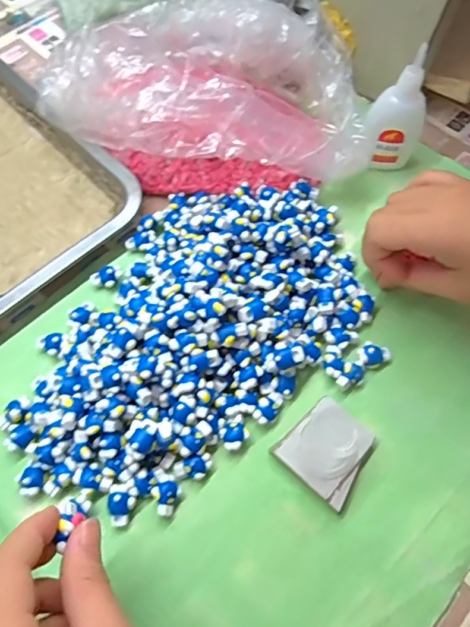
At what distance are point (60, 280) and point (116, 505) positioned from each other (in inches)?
6.50

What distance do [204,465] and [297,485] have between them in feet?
0.185

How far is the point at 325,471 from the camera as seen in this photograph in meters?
0.273

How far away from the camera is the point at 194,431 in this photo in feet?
0.887

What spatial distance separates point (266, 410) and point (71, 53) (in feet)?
0.913

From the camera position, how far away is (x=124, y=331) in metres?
0.280

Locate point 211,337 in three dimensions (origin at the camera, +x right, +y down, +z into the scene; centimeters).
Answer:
(-1.4, 1.5, 28.3)

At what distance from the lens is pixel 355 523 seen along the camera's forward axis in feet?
0.879

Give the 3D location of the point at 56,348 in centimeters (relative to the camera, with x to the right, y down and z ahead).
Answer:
(-11.7, 2.3, 30.0)

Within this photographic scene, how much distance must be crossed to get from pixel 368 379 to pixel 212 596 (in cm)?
15.9

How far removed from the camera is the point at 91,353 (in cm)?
29.6

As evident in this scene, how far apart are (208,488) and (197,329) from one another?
0.310 feet

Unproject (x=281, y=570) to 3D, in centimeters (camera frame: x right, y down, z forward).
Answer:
(2.5, 14.1, 25.7)

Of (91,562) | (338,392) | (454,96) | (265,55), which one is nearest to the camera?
(91,562)

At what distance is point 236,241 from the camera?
310 mm

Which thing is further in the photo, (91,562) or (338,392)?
(338,392)

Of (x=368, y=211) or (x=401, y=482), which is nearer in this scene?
(x=401, y=482)

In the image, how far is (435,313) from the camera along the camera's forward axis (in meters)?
0.334

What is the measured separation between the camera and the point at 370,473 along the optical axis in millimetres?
281

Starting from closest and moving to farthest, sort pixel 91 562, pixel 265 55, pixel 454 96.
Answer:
pixel 91 562 < pixel 265 55 < pixel 454 96

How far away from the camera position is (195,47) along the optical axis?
0.388 metres

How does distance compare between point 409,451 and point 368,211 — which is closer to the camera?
point 409,451

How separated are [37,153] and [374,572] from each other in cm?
39.0
